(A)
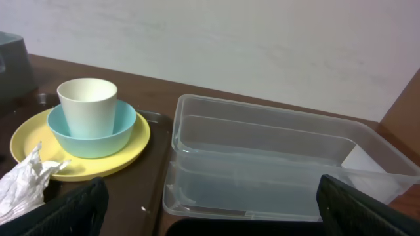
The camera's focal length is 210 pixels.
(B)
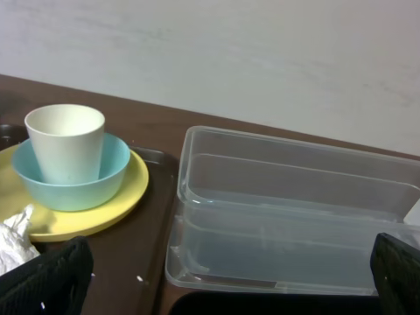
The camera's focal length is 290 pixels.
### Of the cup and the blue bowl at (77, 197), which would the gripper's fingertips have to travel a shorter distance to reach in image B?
The blue bowl.

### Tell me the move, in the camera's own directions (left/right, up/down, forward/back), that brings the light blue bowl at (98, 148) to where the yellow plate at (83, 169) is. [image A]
Left 18 mm; down 29 mm; back 5 mm.

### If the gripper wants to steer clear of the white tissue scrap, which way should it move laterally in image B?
Right.

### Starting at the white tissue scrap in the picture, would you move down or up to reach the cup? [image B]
Up.

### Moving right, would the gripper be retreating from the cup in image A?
Yep.

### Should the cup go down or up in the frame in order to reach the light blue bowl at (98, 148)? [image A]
Down.

